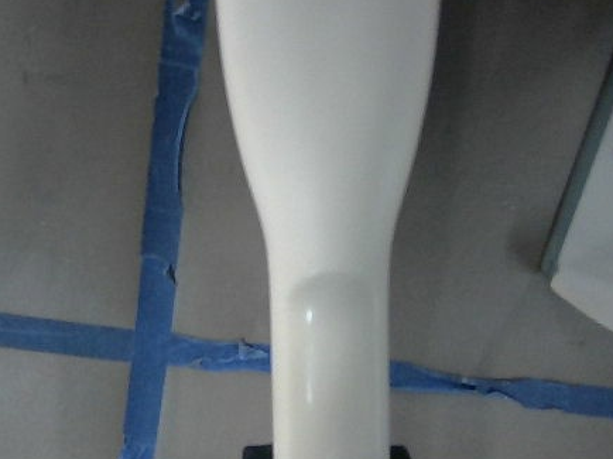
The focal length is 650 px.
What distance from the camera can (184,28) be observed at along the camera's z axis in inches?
6.32

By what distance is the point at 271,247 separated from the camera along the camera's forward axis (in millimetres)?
121

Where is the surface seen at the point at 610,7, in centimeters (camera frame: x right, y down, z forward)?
(7.6, -5.5, 17.0)

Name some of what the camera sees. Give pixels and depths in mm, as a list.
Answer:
- brush handle (326, 266): 117 mm

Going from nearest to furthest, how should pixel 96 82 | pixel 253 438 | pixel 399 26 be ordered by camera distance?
1. pixel 399 26
2. pixel 96 82
3. pixel 253 438

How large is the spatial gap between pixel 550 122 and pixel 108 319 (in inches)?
5.10

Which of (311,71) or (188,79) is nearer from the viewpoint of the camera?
(311,71)

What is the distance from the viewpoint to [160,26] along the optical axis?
16.0cm

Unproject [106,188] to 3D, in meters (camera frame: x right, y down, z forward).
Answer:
(-0.052, -0.011, 0.168)

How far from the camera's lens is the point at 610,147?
0.18 meters

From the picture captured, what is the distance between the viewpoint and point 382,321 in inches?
4.82

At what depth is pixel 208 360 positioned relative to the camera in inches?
7.21

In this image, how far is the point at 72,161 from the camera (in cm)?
16.6

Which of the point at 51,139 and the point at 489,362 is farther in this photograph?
the point at 489,362

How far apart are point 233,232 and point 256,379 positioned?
0.145 feet

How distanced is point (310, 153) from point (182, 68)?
6.6 centimetres

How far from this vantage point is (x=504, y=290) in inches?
7.36
